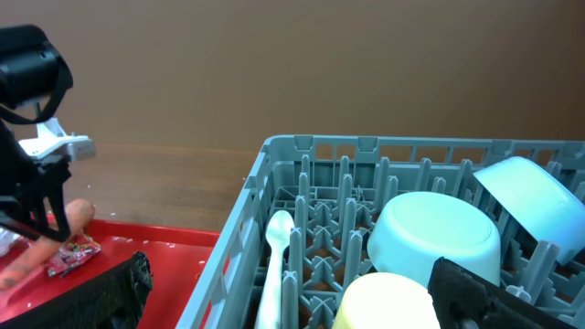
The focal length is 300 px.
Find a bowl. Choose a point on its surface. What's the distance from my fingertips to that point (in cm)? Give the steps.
Where the fingertips would meet: pixel (289, 272), depth ≈ 9.5 cm
Bowl: pixel (535, 197), depth ≈ 27.3 cm
Ahead = object depth - fingertip depth = 27.3 - 9.5 = 17.8 cm
Right of the fingertips ≈ 22.8 cm
Down from the fingertips ≈ -0.3 cm
Distance = √(ahead² + right² + down²) = √(17.8² + 22.8² + (-0.3)²) = 28.9 cm
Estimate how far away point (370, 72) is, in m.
0.557
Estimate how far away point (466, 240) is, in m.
0.245
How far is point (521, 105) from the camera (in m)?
0.538
